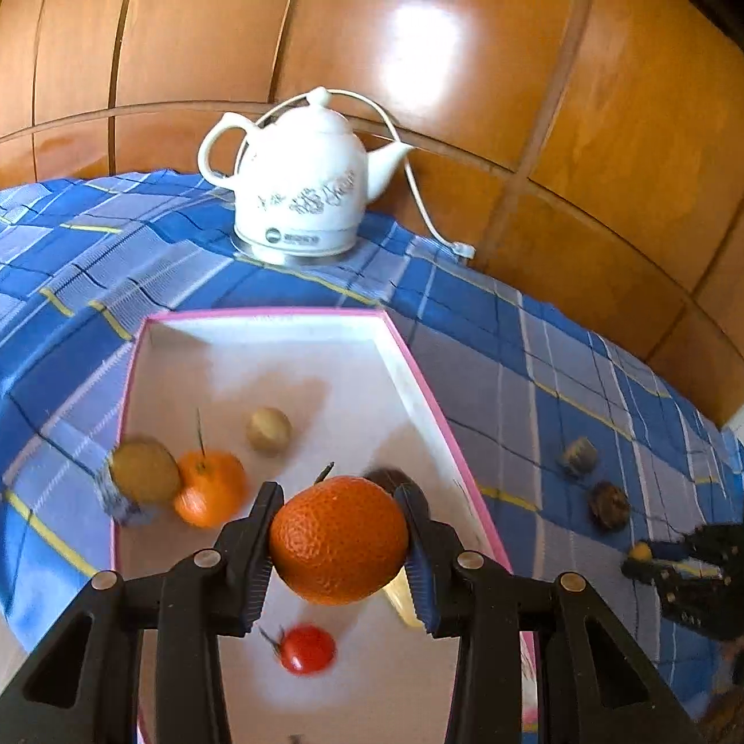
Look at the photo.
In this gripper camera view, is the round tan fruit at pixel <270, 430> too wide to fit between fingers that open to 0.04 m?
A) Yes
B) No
B
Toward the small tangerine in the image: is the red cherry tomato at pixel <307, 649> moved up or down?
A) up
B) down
A
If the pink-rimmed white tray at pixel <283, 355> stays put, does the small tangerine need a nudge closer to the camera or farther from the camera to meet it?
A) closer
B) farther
B
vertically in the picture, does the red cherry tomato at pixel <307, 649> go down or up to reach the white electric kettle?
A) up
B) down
A
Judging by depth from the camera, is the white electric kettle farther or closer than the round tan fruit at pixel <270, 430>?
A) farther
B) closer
A
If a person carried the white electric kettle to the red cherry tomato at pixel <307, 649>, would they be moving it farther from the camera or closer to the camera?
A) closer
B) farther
A
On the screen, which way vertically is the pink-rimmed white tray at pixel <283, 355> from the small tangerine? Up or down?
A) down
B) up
B
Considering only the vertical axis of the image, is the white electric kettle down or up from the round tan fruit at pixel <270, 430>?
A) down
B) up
B
